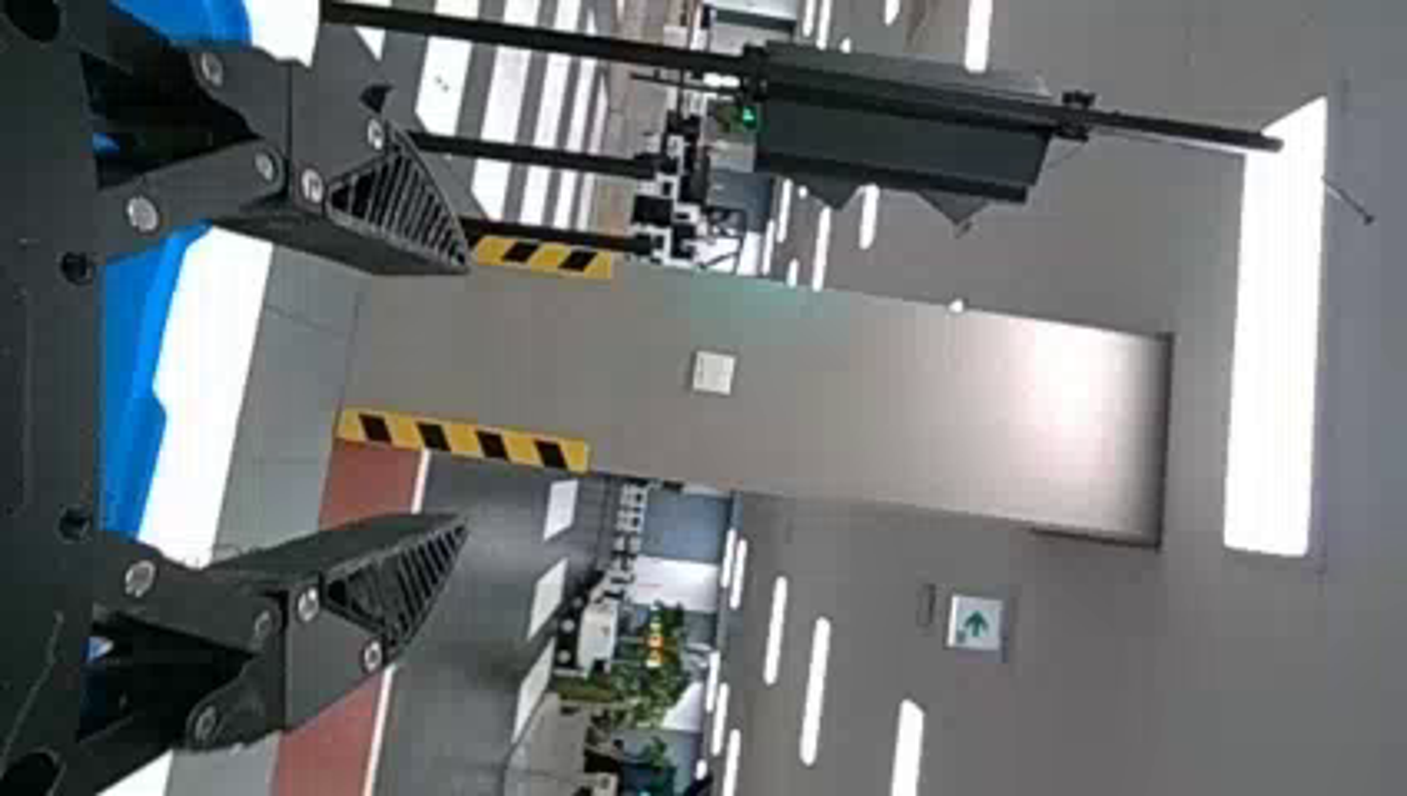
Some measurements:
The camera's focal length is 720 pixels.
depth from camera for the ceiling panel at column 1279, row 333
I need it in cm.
195.7 cm

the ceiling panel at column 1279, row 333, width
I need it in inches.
8.5 in

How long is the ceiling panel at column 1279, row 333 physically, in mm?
1233 mm

